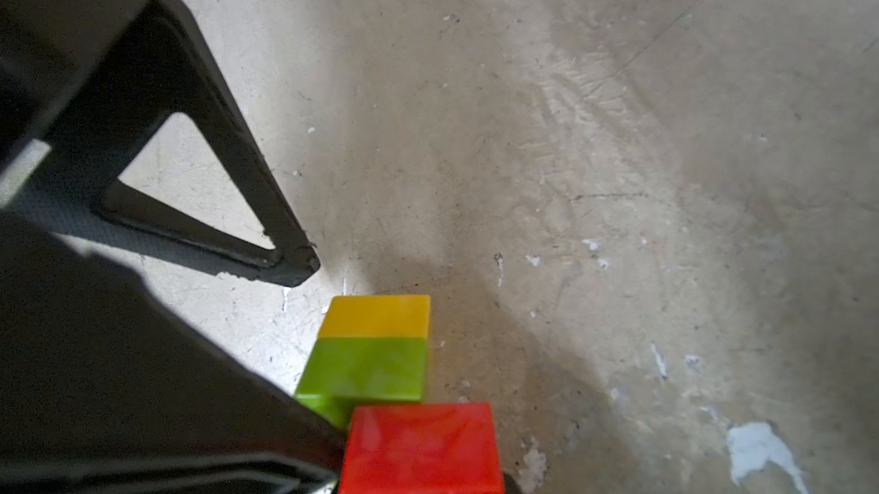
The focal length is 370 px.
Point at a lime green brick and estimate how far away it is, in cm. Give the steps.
Position in the image: (356, 372)
Endpoints: (299, 382), (424, 383)
Apparent size = √((424 − 299)² + (383 − 382)²) = 125 px
Actual size ≈ 3.1 cm
Depth = focal length × actual size / apparent size = 370 × 3.1 / 125 = 9.2 cm
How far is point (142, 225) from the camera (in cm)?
10.9
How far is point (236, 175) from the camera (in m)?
0.107
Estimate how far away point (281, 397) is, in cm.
6.7
